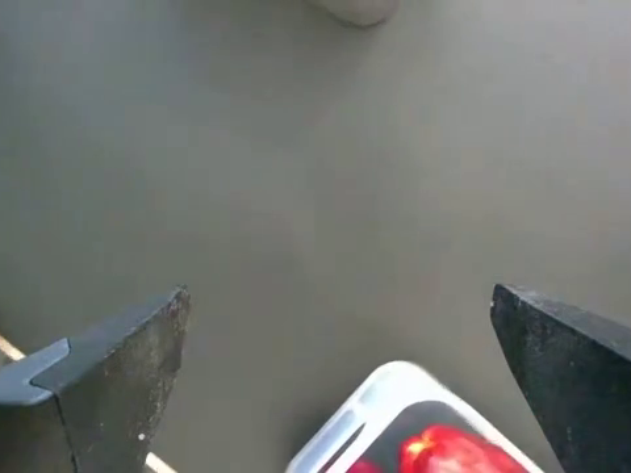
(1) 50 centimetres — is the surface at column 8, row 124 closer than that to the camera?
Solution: Yes.
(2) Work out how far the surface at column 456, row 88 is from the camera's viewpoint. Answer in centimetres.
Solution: 27.7 centimetres.
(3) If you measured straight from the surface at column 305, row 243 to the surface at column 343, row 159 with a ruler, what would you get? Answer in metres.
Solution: 0.060 metres.
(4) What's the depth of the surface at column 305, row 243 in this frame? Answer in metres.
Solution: 0.281 metres.
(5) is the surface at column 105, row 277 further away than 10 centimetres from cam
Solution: Yes.
